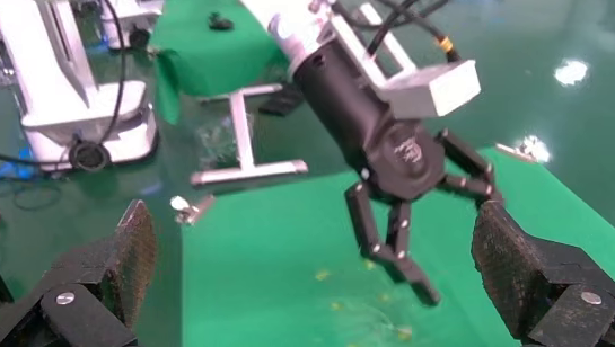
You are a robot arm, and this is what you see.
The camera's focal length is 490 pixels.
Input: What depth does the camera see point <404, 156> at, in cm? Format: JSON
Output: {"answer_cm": 40.3}
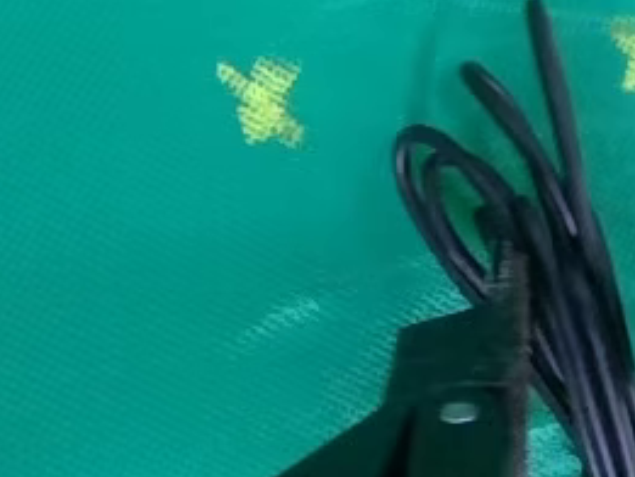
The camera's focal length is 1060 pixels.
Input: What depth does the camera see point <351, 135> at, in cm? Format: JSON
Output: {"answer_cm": 17.7}
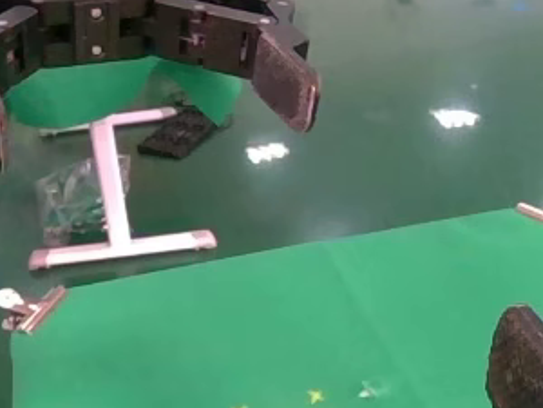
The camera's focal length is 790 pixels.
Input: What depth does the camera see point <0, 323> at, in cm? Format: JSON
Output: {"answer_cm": 74.8}
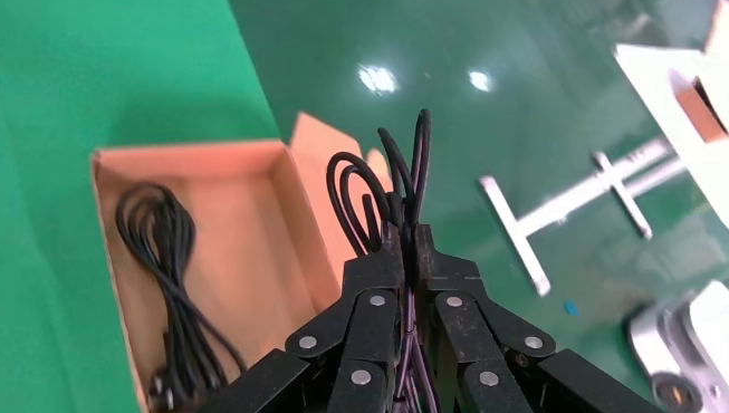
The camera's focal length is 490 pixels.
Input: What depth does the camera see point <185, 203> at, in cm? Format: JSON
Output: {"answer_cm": 47.1}
